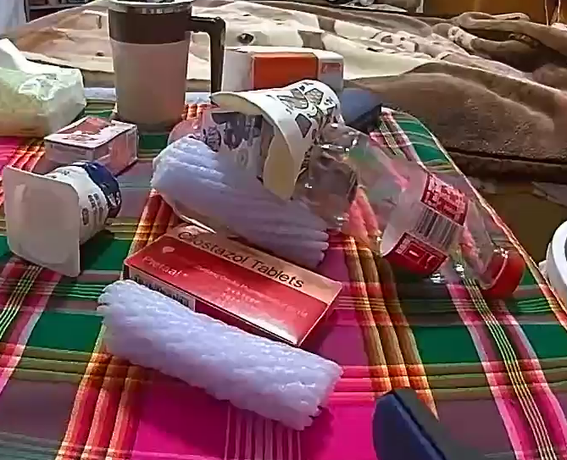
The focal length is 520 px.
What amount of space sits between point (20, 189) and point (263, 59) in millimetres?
309

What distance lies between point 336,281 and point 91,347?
0.150 meters

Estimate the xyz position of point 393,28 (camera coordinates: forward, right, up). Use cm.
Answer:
(171.1, 41.1, 69.2)

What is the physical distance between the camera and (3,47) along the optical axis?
1.561 ft

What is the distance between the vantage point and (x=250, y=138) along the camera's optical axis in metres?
0.320

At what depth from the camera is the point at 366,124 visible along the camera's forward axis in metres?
0.548

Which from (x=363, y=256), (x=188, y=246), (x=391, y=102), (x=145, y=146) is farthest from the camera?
(x=391, y=102)

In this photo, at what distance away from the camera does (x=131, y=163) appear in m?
0.430

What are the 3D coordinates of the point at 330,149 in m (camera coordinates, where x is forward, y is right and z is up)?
(0.307, 0.028, 0.047)

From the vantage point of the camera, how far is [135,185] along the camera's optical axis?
40.0cm

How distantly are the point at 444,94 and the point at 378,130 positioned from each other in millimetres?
326

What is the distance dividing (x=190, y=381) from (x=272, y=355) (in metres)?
0.039

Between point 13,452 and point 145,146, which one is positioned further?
point 145,146

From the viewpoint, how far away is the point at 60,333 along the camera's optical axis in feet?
0.815

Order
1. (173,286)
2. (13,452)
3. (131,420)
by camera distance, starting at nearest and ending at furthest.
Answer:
(13,452) → (131,420) → (173,286)

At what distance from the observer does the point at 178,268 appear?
0.918 ft

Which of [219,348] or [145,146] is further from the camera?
[145,146]

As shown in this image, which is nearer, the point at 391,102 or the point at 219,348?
the point at 219,348

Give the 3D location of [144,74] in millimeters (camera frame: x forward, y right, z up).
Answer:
(487, -132, 154)

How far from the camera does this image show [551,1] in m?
1.857

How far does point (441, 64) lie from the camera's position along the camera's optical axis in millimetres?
949

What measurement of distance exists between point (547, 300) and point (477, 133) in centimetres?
52.6

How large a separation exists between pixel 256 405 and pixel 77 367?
3.55 inches
